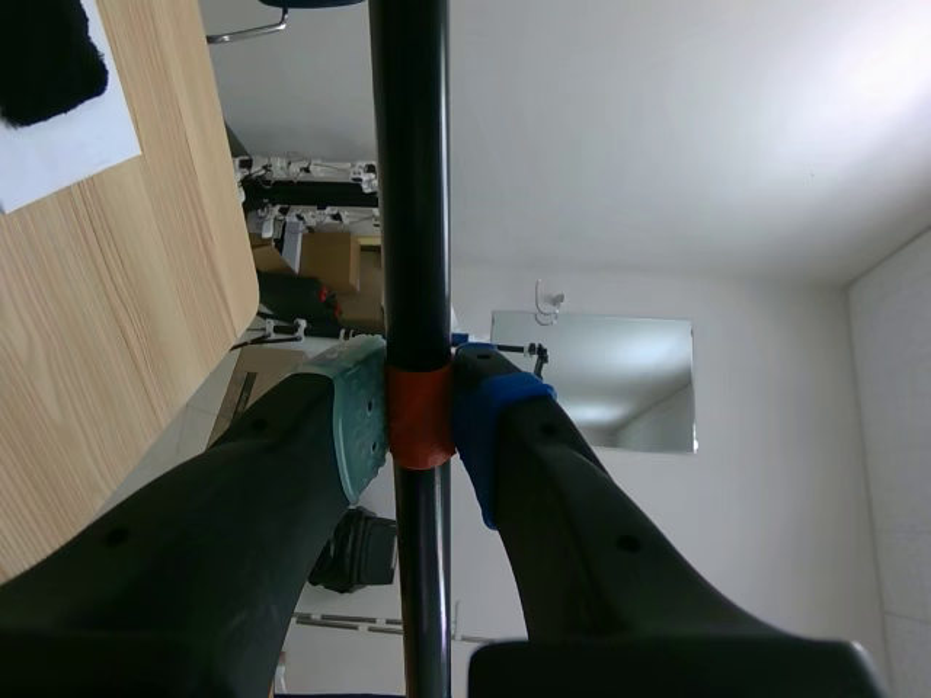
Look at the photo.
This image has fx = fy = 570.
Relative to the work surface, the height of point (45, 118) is 9.5 cm.
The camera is 33.1 cm above the work surface.
